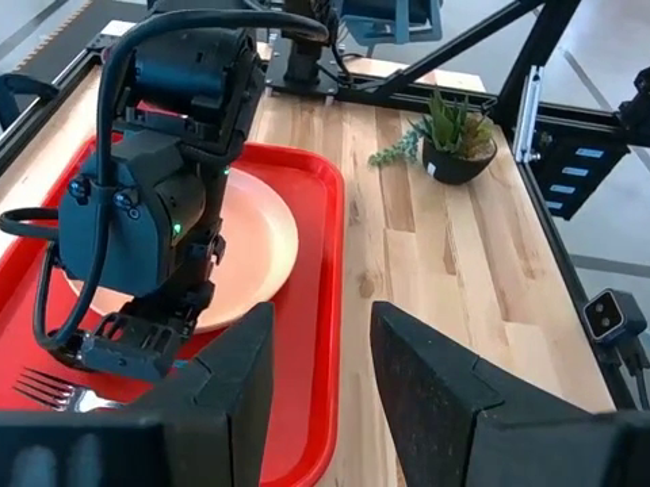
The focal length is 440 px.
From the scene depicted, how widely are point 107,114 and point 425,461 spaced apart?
200mm

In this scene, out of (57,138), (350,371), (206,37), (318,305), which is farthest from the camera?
(57,138)

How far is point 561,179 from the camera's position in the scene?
2.824 ft

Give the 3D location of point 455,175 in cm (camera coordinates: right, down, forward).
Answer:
(18.4, -9.7, 64.1)

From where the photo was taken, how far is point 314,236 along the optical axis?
0.548 metres

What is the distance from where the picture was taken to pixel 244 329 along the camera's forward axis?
0.086 metres

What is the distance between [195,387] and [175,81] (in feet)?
0.731

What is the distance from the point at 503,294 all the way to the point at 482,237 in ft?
0.304

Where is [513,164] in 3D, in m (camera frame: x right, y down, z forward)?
(0.298, -0.126, 0.722)

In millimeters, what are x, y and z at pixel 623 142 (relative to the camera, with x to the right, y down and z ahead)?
(520, -177, 809)

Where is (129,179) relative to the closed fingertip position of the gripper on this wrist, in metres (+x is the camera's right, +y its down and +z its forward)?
(-0.094, -0.051, 0.093)

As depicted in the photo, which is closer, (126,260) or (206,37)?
(126,260)

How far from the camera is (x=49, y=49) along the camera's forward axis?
7.550 ft

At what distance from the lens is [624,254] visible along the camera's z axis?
1.924 m

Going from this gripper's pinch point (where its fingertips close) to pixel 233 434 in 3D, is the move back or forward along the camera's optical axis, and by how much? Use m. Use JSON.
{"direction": "back", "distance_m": 0.052}

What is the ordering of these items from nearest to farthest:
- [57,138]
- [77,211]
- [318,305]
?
[77,211]
[318,305]
[57,138]

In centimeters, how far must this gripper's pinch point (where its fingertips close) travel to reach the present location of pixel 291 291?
37.7

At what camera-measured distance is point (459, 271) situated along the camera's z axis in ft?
1.801

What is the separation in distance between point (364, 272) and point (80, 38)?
2687 millimetres

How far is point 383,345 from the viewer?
0.317 ft

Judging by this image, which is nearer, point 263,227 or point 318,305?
point 318,305

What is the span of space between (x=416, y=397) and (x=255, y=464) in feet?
0.103

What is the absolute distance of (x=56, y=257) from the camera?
11.11 inches

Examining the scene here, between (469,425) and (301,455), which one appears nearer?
(469,425)

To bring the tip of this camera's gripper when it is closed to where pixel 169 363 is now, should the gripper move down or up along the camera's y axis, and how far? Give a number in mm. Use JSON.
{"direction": "down", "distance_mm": 56}

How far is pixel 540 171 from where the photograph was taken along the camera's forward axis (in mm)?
854

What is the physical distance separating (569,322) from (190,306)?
0.432m
